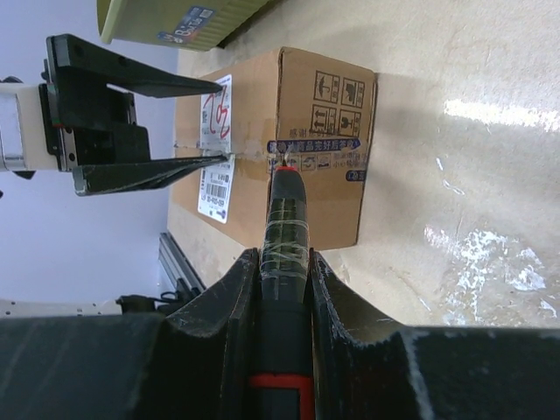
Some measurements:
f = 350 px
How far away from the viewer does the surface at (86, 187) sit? The depth is 23.9 centimeters.
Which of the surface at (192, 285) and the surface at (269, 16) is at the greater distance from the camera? I'd go with the surface at (192, 285).
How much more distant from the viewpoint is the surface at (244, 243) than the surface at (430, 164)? 4.3 centimeters more distance.
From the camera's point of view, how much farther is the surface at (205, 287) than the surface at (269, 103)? The surface at (205, 287) is farther by 40.6 centimeters.
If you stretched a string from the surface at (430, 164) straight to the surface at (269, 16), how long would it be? It's about 29.4 centimeters.
